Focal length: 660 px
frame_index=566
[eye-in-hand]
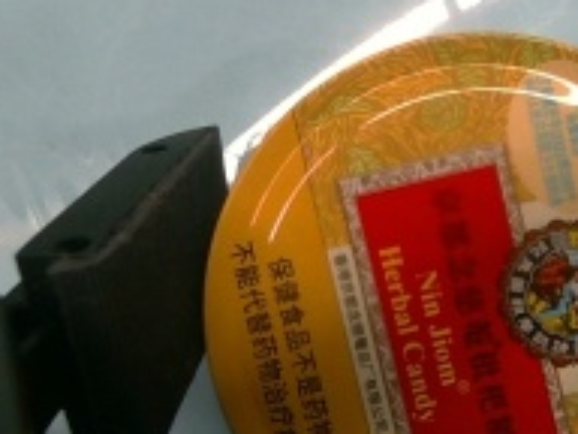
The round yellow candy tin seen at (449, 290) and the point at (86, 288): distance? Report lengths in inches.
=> 1.5 inches.
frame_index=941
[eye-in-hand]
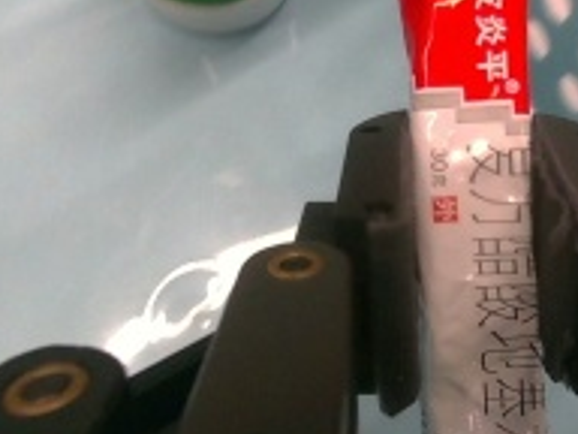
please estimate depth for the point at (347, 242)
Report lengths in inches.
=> 3.2 inches.
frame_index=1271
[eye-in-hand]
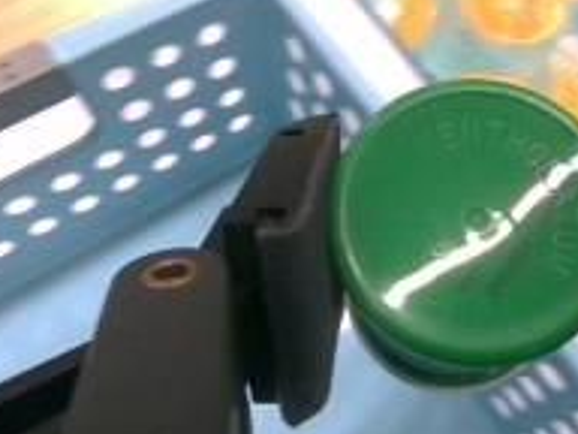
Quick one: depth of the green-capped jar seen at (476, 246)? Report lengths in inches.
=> 3.0 inches.
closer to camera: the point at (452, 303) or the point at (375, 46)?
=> The point at (452, 303).
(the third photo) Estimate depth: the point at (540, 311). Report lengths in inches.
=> 2.9 inches.
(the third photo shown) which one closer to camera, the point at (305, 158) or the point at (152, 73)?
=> The point at (305, 158).
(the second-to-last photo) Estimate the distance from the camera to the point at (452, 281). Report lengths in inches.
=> 3.3 inches.
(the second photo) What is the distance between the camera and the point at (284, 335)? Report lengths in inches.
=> 2.6 inches.
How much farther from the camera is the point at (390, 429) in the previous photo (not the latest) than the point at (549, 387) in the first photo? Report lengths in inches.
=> 2.8 inches.
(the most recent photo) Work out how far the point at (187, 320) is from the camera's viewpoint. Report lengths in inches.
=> 2.8 inches.
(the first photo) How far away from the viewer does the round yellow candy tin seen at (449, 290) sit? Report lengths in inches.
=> 3.0 inches.
